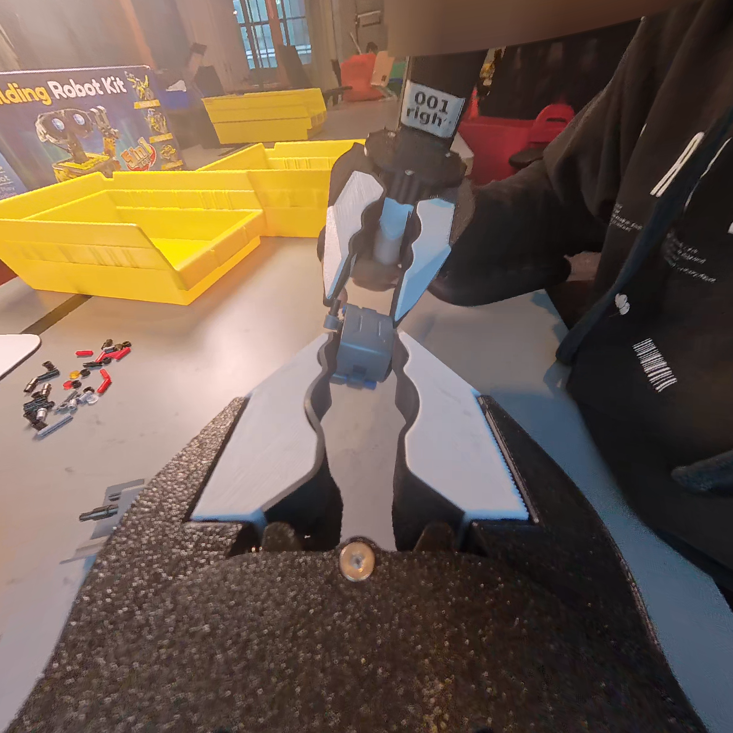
(1) What's the length of the vector from the surface at (x=44, y=174) to the surface at (x=481, y=108) (cm)?
Solution: 138.3
(2) Is the distance from the camera to the surface at (x=611, y=59) smaller than the distance from the camera to the surface at (x=44, y=174)?
Solution: No.
(3) The surface at (x=415, y=376) closer than the surface at (x=481, y=108)?
Solution: Yes.
(4) how far is it the surface at (x=699, y=312) to the surface at (x=611, y=59)
(Unit: cm)
Solution: 125.4
